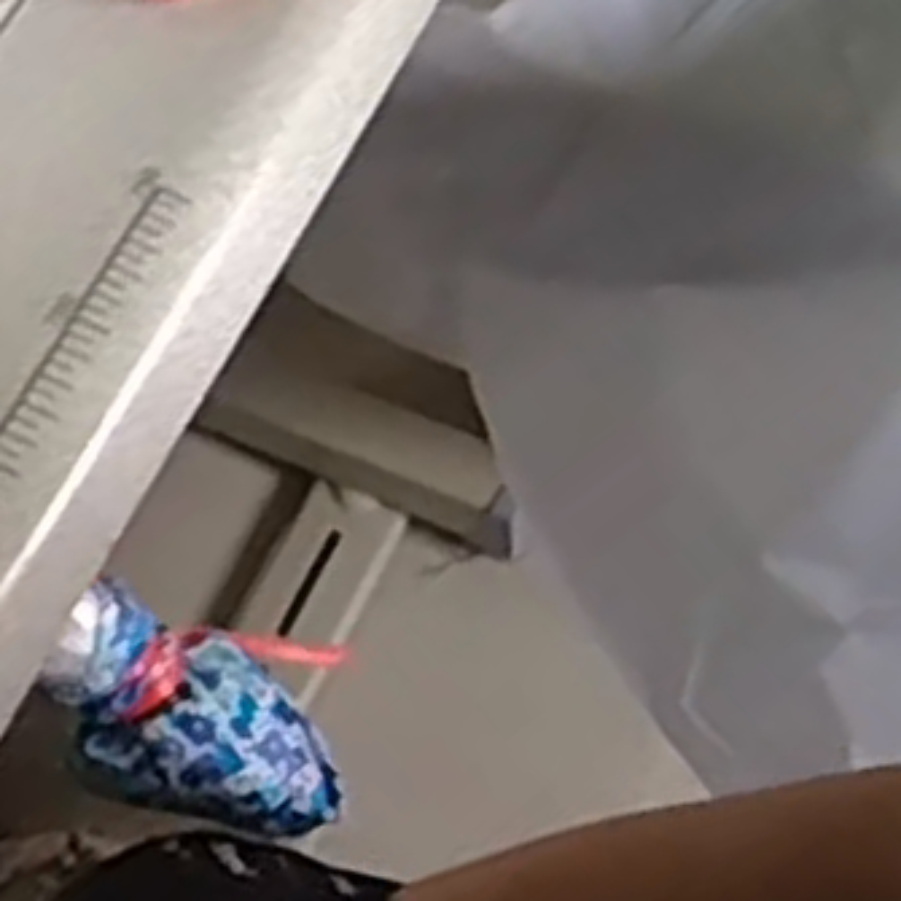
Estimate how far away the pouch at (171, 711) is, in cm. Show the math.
Opposite edges: (38, 686), (339, 775)
Physical size ≈ 12.7 cm
Apparent size = √((339 − 38)² + (775 − 686)²) = 314 px
Focal length ≈ 1800 px
Distance from the camera = focal length × physical size ÷ apparent size = 1800 × 12.7 ÷ 314 = 72.8 cm
